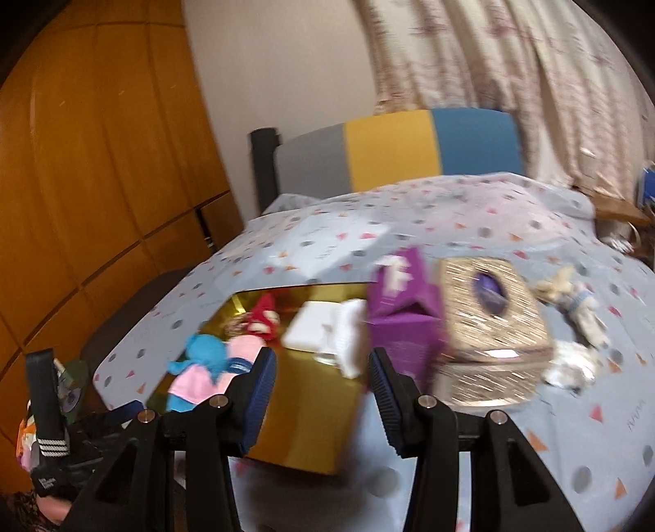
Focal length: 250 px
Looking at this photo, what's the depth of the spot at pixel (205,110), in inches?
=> 48.6
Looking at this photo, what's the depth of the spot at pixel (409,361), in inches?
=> 9.0
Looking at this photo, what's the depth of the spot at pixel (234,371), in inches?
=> 11.9
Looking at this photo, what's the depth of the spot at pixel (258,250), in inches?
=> 27.9
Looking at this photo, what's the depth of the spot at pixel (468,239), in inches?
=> 20.5
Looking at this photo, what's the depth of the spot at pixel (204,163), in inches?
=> 51.0
